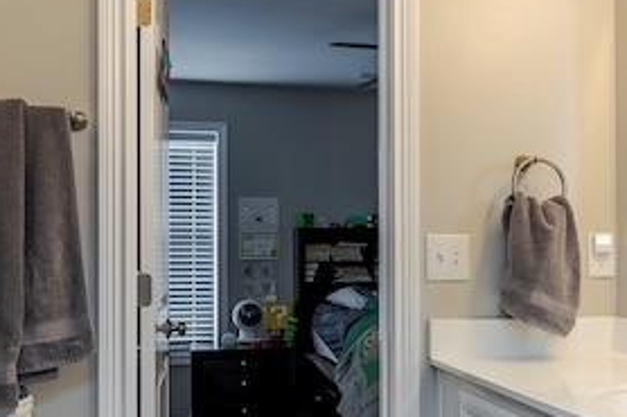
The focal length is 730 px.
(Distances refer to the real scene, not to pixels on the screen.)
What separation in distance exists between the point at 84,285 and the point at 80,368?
225 mm

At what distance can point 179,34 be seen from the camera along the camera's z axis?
403 centimetres

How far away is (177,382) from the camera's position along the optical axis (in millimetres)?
4596

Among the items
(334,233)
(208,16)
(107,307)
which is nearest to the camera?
(107,307)

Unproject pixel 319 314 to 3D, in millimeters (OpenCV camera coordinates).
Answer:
(35, 640, 4289)

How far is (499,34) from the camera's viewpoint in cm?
194

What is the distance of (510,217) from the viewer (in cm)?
182

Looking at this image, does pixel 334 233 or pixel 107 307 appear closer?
pixel 107 307

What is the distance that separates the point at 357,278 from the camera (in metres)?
4.55

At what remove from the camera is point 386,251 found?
6.08ft

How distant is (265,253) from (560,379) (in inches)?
141

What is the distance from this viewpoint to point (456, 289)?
6.09 feet

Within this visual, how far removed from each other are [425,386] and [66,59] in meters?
1.16

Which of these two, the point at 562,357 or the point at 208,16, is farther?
the point at 208,16

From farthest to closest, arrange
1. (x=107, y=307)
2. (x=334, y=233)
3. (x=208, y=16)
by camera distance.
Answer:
(x=334, y=233) > (x=208, y=16) > (x=107, y=307)

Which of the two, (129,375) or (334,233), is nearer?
(129,375)

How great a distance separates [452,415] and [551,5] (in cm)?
110

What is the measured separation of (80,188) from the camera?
169 cm

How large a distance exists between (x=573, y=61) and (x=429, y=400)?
0.98 meters

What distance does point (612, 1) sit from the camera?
6.64ft

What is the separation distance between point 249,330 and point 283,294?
374 millimetres

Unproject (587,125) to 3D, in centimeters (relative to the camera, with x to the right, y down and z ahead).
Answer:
(74, -22, 198)

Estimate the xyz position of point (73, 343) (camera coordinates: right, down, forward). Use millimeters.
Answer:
(-511, 291, 1533)
